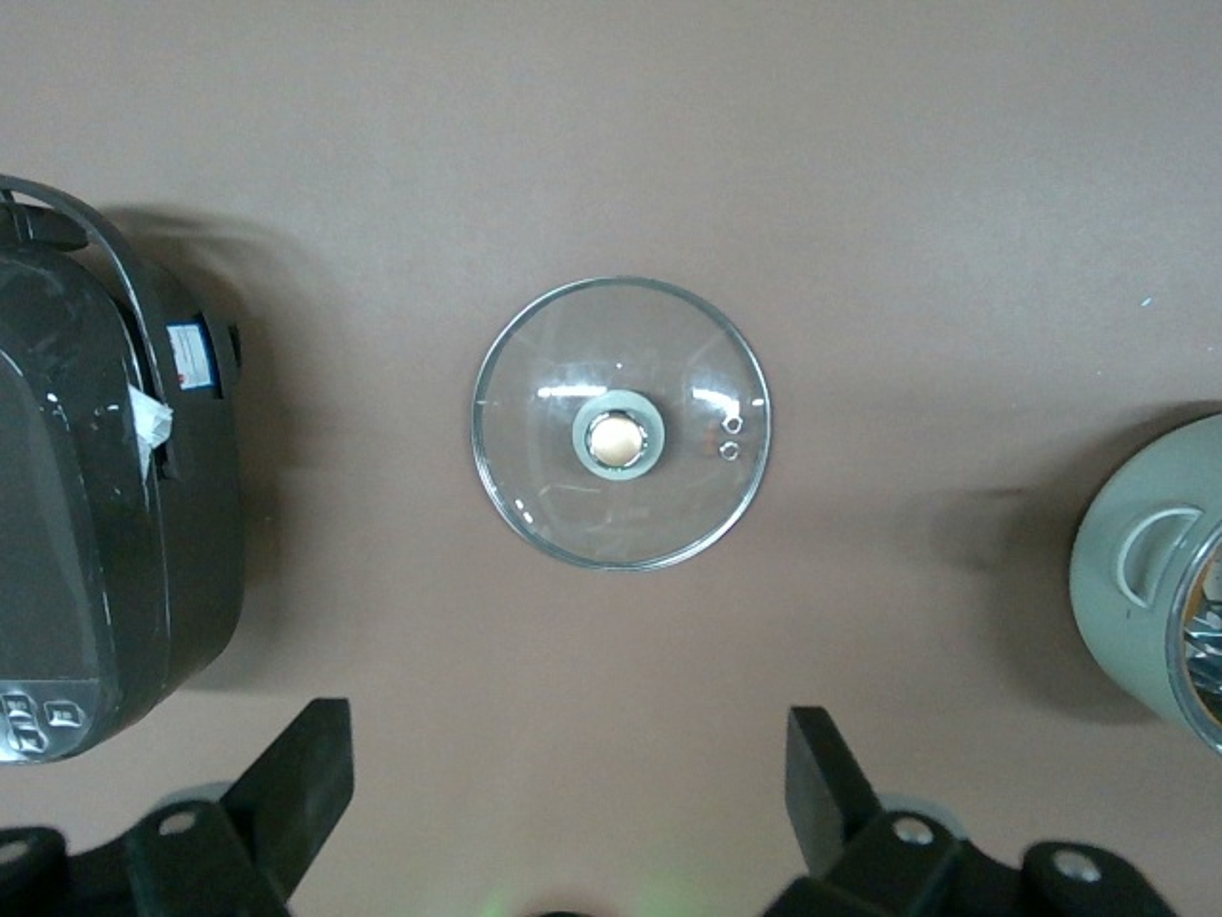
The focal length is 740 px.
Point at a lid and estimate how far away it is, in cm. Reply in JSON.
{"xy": [623, 423], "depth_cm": 53.8}
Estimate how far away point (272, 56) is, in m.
0.56
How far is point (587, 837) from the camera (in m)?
0.68
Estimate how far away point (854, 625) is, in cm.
62.4
